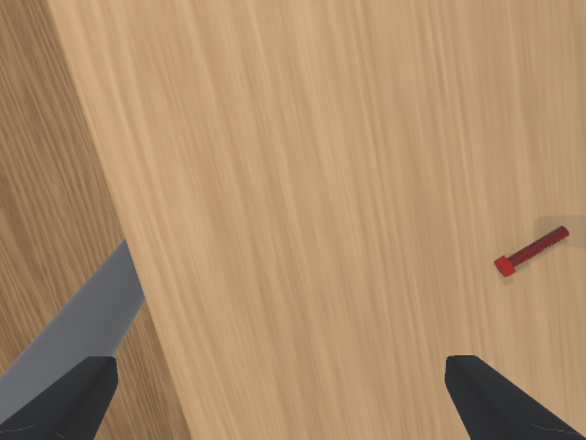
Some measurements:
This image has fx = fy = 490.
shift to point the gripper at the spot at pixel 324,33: Right: 0.8 in, then up: 3.2 in.
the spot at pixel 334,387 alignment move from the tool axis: Right: 1.2 in, then down: 3.9 in.
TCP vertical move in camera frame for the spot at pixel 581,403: Down.
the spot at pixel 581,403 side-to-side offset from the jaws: Right: 6.5 in.
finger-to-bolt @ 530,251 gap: 6.9 in.
